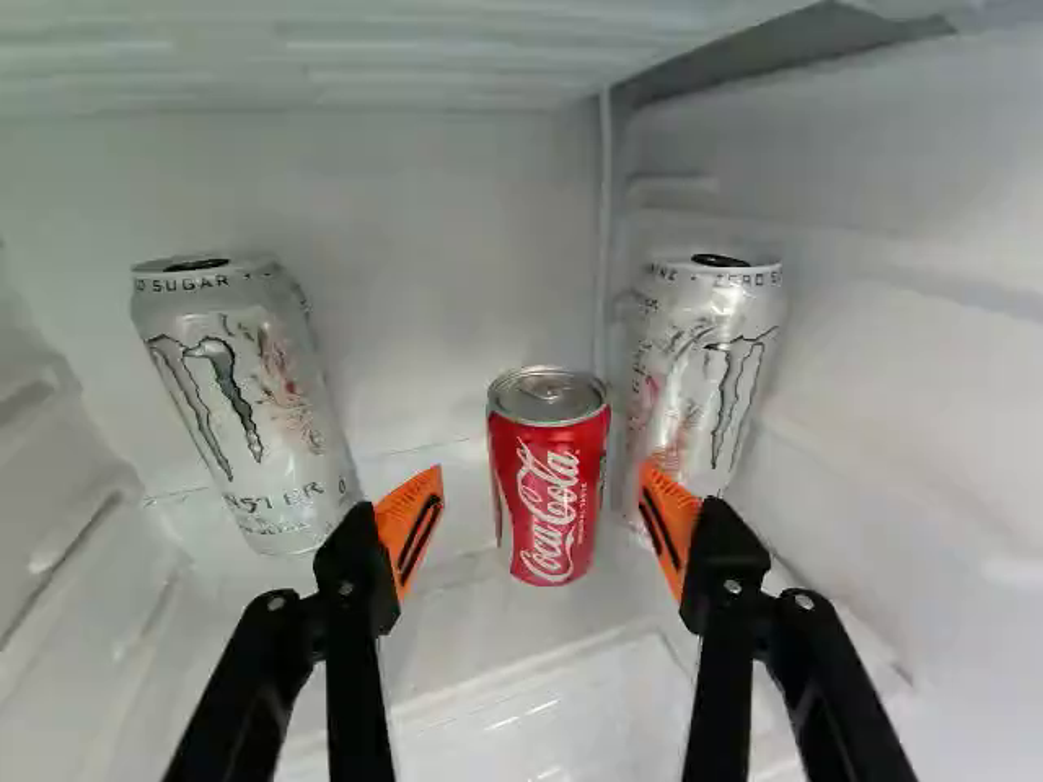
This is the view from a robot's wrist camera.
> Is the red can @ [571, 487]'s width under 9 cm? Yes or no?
yes
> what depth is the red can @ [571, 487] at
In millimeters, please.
168 mm
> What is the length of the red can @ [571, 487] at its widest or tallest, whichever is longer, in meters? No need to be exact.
0.11 m
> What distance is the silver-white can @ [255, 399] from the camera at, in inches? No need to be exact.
7 in
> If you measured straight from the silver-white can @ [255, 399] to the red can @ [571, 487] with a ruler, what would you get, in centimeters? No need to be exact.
15 cm
